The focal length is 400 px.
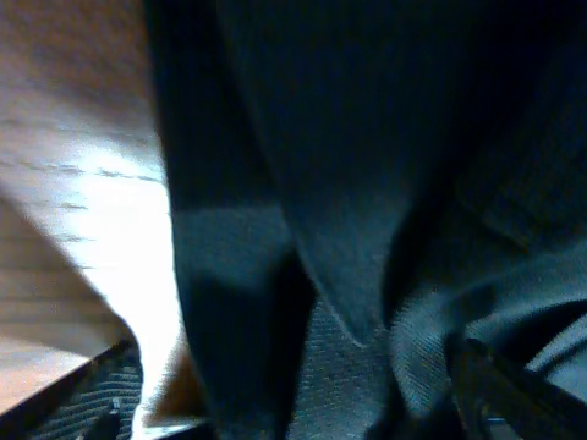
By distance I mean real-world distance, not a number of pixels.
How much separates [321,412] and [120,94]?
0.09 m

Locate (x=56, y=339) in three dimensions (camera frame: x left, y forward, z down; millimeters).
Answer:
(52, 86, 26)

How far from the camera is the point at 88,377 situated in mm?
75

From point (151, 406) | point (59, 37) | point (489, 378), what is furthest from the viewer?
point (151, 406)

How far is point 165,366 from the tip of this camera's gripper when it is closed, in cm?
3.4

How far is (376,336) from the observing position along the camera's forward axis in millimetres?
91

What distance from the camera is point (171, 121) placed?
0.07 metres

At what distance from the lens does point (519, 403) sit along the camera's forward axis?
70 mm

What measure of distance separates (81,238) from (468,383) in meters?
0.09

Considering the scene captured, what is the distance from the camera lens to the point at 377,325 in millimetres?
89

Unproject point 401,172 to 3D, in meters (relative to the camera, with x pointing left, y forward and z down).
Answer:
(-0.020, 0.073, -0.009)

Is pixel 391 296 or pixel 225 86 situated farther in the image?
pixel 391 296

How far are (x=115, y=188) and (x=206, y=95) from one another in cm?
2.3

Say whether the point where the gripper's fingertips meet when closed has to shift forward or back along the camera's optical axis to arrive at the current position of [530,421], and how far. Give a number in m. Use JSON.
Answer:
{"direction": "back", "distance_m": 0.028}

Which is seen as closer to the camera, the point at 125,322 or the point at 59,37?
the point at 59,37

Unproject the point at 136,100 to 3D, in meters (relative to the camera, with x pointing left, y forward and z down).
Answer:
(0.025, 0.062, -0.019)

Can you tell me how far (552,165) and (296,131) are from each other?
0.04 meters

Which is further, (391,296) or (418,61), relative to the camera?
(391,296)

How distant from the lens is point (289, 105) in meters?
0.06

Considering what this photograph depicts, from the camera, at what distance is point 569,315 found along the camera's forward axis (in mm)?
107

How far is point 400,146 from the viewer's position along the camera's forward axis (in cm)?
7.0

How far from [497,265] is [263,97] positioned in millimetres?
53

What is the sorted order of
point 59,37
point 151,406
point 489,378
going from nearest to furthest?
point 59,37 → point 489,378 → point 151,406

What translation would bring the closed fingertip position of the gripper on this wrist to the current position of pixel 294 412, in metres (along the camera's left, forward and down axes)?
(0.000, 0.004, 0.014)

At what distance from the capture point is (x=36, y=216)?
0.07m

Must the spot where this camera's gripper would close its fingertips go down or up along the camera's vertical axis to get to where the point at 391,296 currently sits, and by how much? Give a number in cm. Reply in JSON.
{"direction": "up", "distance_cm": 1.7}

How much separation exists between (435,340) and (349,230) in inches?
1.46
